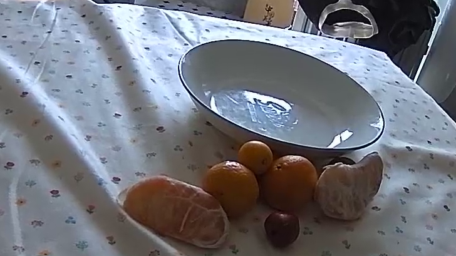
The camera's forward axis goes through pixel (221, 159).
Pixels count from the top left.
Operator: Could you estimate the x, y, z coordinates of the peeled citrus segment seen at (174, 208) relative to the camera? I'd like them in m, and the axes are x right, y down, z forward.
Robot: (-0.025, 0.039, 0.309)
